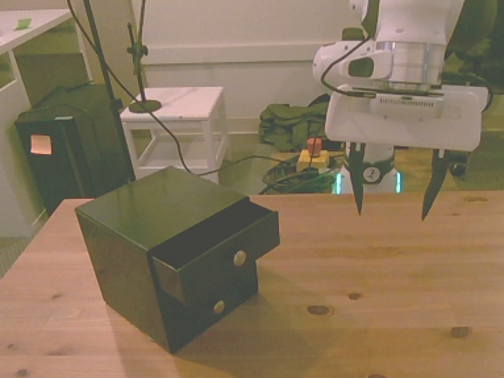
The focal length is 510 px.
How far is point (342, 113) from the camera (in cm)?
67.2
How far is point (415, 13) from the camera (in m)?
0.599
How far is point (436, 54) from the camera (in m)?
0.617
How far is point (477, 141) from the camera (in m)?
0.655
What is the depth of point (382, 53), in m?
0.634
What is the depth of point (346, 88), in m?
0.654
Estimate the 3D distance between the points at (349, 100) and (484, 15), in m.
0.213
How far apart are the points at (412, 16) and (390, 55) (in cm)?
5.0
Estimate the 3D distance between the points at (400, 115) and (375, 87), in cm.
4.9
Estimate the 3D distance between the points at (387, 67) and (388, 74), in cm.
0.8
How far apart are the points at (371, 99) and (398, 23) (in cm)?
9.5
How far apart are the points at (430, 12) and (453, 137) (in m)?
0.154
